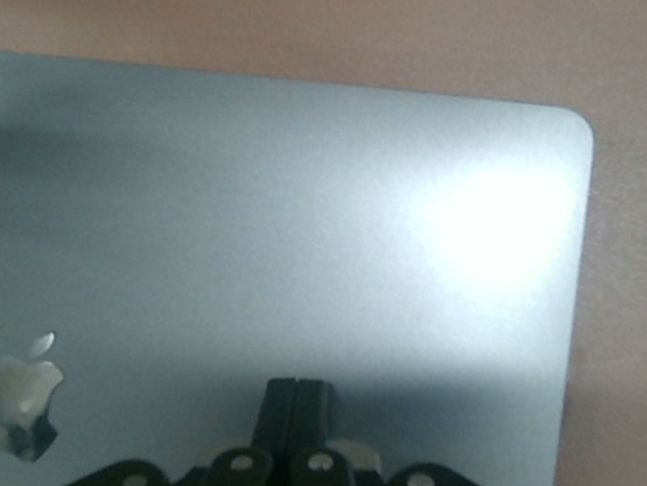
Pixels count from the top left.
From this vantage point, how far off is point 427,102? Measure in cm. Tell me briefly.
From where the picture was taken, point 427,102 is about 16.9 cm away.
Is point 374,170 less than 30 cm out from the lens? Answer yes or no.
yes
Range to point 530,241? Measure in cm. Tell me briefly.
Relative to the camera, point 530,241 sits at a depth of 16.0 cm.
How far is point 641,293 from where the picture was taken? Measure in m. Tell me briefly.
The depth of point 641,293 is 0.162 m.
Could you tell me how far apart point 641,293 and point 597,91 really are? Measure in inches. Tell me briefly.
The distance of point 641,293 from point 597,91 is about 2.3 in.
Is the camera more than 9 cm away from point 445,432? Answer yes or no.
yes
